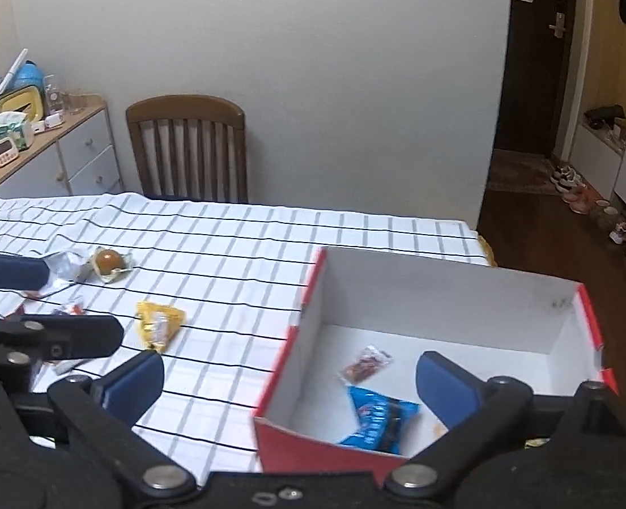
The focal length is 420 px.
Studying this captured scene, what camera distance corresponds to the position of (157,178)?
4.542ft

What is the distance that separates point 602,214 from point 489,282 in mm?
2251

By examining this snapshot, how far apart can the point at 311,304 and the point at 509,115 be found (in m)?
2.840

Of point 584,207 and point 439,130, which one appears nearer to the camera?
point 439,130

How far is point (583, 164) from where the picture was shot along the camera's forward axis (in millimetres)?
2408

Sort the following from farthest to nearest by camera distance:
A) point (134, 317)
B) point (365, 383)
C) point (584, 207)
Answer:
point (584, 207)
point (134, 317)
point (365, 383)

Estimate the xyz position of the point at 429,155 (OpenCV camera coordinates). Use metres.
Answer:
(0.374, -0.316, 1.294)

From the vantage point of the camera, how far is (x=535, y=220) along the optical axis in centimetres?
212.4

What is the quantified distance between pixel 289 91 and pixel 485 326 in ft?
3.290

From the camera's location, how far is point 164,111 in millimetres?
1219

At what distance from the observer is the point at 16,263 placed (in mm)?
179

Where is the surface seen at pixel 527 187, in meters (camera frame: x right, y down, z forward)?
(1.364, -0.421, 2.410)

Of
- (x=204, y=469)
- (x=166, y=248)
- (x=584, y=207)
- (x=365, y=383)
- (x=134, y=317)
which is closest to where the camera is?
(x=204, y=469)

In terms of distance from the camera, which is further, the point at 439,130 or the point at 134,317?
the point at 439,130

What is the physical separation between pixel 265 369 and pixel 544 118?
9.844 ft

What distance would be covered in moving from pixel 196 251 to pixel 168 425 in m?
0.286

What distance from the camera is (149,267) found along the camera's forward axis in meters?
0.563

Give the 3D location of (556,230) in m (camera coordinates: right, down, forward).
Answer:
(1.337, -0.133, 2.044)

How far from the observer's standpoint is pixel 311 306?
1.271 ft

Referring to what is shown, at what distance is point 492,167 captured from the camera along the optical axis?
102.05 inches

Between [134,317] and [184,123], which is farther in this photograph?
[184,123]

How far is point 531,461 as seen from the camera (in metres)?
0.057

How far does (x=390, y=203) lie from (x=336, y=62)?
0.502 metres
